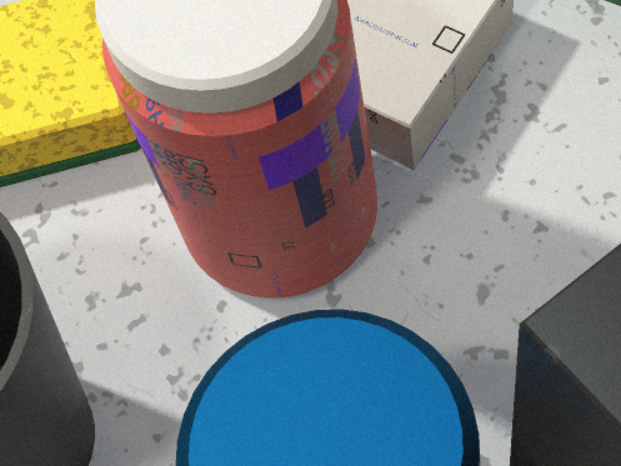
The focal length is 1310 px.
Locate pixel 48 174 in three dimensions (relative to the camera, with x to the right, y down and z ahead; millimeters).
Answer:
(-96, -22, 484)

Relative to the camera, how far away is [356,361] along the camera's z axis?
320 mm

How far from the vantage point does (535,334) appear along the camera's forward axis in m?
0.261

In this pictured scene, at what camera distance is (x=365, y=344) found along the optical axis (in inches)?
12.69

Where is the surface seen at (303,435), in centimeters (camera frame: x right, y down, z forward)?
(-0.2, 4.9, 31.4)

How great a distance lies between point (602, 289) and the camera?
0.263 m

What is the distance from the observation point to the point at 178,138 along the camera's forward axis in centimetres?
35.7

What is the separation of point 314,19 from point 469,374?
0.147 metres

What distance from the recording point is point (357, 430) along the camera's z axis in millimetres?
312

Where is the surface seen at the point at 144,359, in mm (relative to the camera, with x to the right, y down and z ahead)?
(-57, 43, 448)

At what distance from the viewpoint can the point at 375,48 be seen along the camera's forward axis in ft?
1.503

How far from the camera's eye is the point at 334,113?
1.209 ft

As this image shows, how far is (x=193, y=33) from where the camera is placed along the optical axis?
13.48 inches
